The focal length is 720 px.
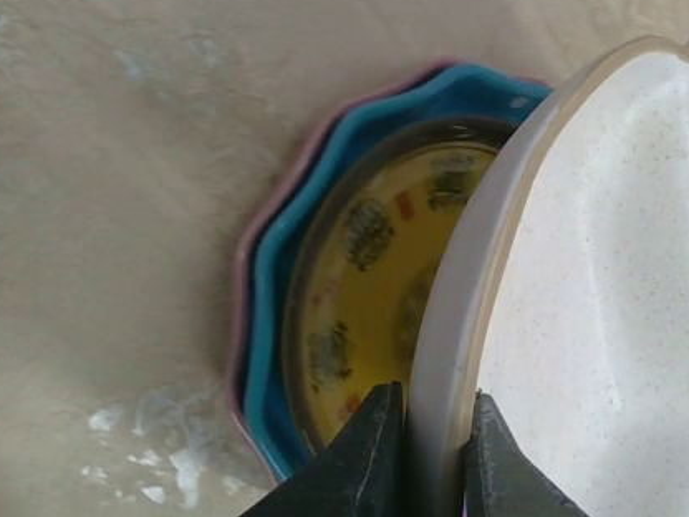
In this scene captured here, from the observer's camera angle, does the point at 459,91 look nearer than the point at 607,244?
No

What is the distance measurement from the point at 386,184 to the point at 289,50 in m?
0.058

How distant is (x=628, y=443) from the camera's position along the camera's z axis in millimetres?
165

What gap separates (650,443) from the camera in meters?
0.165

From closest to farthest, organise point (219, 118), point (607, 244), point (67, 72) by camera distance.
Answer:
point (607, 244)
point (67, 72)
point (219, 118)

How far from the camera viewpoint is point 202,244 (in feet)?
0.815

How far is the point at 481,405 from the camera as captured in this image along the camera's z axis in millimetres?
123

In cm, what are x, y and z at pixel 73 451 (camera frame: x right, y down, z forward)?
(-8.2, 6.0, 23.8)

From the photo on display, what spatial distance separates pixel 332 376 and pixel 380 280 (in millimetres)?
37

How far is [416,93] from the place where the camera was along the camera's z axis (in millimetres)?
242

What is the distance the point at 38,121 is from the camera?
0.722 feet

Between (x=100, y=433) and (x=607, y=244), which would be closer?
(x=607, y=244)

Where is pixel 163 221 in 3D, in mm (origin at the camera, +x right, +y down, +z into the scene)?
(-56, -12, 241)

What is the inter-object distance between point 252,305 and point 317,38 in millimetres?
99

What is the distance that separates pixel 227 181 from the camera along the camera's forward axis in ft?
0.819

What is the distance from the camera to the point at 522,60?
307 mm

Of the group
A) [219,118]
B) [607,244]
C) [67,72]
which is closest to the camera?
[607,244]

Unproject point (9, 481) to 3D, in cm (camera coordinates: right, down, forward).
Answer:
(-9.8, 6.6, 23.0)

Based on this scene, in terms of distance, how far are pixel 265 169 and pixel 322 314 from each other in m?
0.056

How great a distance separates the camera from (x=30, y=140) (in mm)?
220

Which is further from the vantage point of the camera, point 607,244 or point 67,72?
point 67,72

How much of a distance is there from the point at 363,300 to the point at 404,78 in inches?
3.58

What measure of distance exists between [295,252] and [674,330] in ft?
0.374
